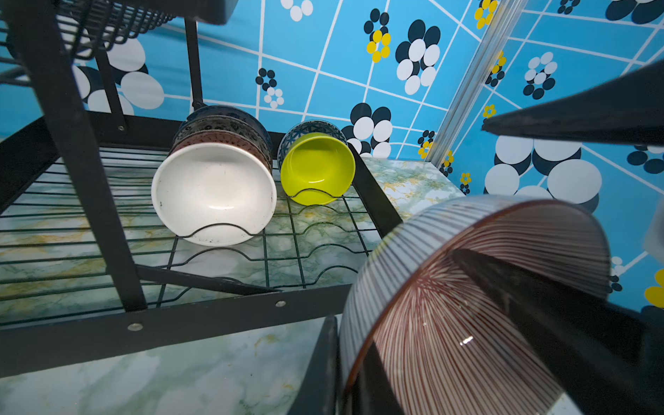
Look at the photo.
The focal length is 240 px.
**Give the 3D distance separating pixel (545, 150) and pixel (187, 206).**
628mm

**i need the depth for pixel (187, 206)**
276mm

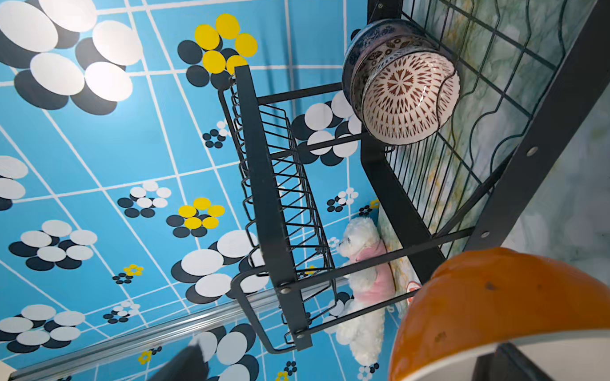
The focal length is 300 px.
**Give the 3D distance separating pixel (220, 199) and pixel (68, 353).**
617mm

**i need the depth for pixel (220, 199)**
657mm

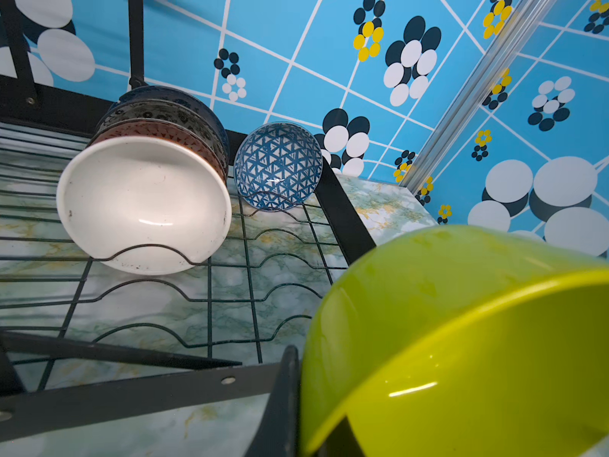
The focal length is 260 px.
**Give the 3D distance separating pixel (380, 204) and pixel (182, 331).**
420mm

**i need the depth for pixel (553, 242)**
438mm

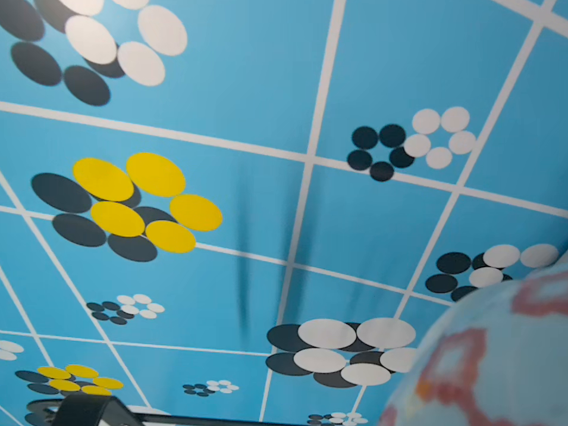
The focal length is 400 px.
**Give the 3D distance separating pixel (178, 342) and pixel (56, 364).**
160mm

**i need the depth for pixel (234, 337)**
394mm

